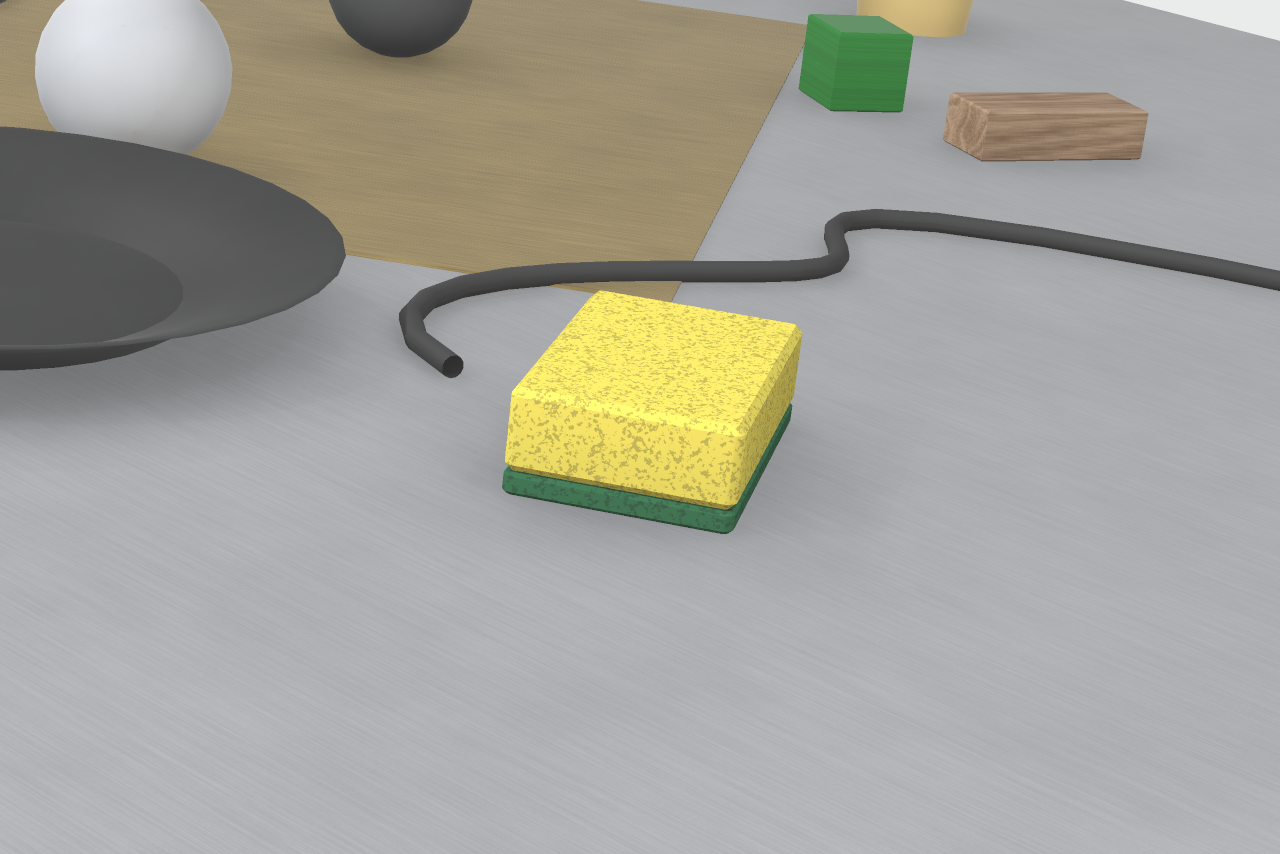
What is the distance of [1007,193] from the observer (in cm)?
101.7

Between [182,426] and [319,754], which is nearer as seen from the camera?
[319,754]

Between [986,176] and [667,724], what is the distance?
0.491 meters

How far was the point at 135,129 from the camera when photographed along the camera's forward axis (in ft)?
2.912

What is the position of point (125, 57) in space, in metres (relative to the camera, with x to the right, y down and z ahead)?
(-0.159, -0.114, 0.879)

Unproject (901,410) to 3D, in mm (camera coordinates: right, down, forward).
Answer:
(72, -5, 785)

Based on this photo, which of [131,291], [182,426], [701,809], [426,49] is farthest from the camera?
[426,49]

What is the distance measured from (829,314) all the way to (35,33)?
14.73 inches

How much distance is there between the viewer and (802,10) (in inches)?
50.29

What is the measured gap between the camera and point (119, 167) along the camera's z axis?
864 mm

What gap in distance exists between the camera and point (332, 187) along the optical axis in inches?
36.38

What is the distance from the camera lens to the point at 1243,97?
1211 mm

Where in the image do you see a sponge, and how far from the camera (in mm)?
[653, 411], 681 mm

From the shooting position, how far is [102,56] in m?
0.879

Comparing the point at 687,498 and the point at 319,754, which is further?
the point at 687,498

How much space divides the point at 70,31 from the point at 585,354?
0.849 ft

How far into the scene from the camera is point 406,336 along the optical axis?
783 millimetres

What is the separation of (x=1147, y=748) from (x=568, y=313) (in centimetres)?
28.3
